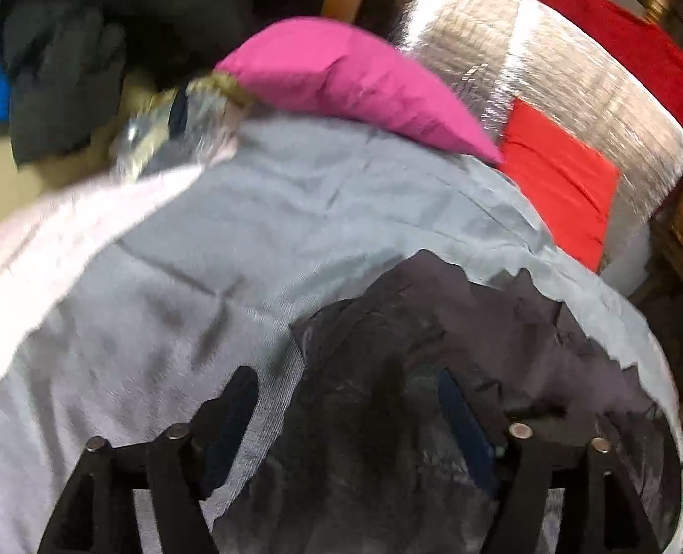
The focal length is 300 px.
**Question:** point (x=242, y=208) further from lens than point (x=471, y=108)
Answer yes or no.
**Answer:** no

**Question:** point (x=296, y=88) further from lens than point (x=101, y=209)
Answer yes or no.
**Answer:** yes

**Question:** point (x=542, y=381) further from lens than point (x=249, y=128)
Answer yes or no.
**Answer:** no

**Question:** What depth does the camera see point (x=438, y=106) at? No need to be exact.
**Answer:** Close to 35 cm.

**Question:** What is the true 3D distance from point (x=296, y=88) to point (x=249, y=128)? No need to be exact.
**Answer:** About 12 cm.

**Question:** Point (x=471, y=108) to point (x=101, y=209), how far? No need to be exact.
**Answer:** The distance is about 87 cm.

